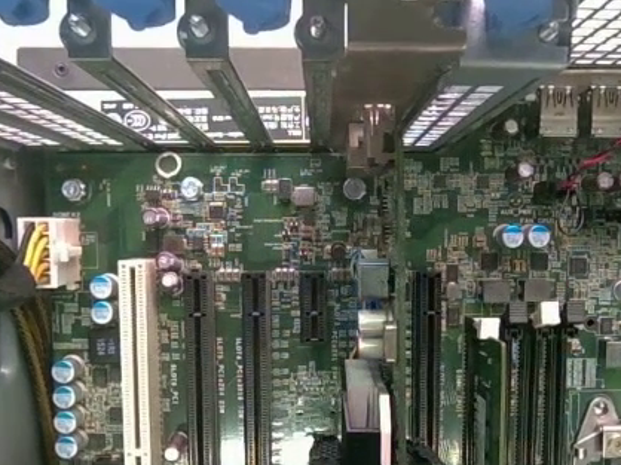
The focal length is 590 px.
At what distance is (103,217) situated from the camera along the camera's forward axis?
0.700 feet

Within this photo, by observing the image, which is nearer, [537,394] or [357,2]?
[357,2]

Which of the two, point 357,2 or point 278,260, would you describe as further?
point 278,260

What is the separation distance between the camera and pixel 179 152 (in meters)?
0.214

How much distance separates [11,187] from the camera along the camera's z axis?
0.204 meters

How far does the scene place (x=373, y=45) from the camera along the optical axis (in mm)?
103

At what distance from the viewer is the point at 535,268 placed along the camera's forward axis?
0.211 m

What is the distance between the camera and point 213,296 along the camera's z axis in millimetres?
212

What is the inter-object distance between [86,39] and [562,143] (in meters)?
0.164

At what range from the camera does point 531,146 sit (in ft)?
0.685

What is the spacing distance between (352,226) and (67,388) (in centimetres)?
11.7

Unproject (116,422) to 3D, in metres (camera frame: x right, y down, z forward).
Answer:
(-0.071, 0.070, 0.213)

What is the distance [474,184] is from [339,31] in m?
0.122

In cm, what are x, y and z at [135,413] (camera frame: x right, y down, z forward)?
(-6.1, 6.3, 20.2)

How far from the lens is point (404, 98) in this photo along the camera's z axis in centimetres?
13.5

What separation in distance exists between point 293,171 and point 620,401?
0.150 metres

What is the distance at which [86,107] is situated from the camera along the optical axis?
0.485 ft

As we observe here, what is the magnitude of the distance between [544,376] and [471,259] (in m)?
0.052

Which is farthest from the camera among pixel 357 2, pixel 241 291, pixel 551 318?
pixel 241 291

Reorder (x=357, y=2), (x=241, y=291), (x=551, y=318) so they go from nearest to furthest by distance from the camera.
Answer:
(x=357, y=2) < (x=551, y=318) < (x=241, y=291)

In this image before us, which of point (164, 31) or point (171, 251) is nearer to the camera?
point (164, 31)

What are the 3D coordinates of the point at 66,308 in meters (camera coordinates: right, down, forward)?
(-0.088, 0.027, 0.213)

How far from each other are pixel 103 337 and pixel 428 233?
12.3 centimetres
